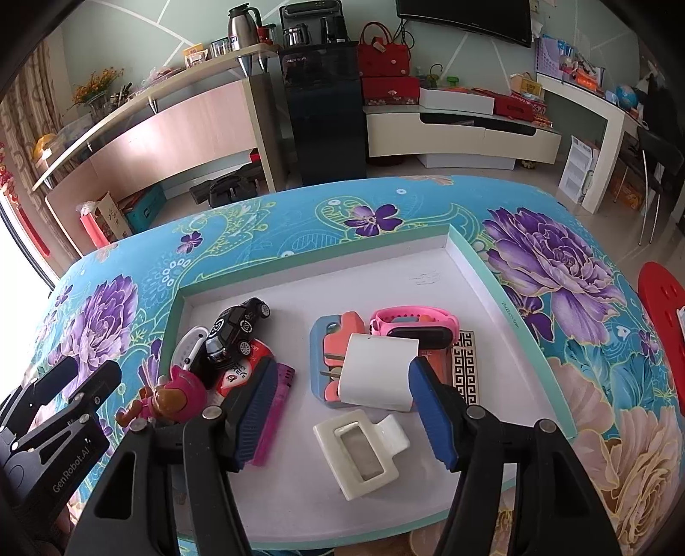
### What's the spatial distance between the pink wristband @ column 412, row 324 and the white charger block @ column 377, row 372, in cm? Just the number.
4.4

### Is the black-and-gold patterned card @ column 464, row 368 more in the foreground than the white hair clip @ column 364, row 445?
no

### How far is it from the white hair clip @ column 364, row 445 over to the black toy car @ column 233, row 330, in cm? Just the number.
12.3

